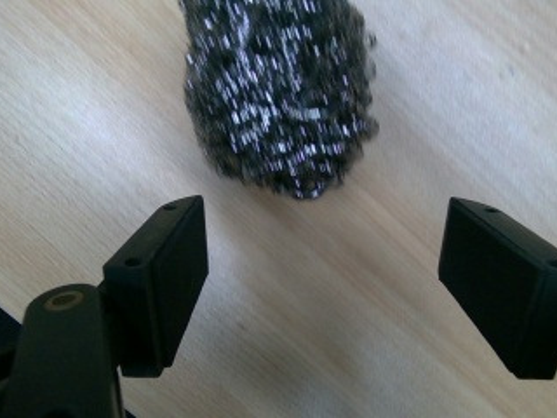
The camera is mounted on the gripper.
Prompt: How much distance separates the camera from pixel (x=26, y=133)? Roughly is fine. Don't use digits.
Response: Thirteen centimetres.

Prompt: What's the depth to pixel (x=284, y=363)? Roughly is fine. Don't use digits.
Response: Fourteen centimetres.

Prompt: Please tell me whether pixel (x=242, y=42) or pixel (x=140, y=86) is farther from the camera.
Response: Pixel (x=140, y=86).

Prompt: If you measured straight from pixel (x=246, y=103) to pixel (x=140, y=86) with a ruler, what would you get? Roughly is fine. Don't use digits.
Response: Seven centimetres.

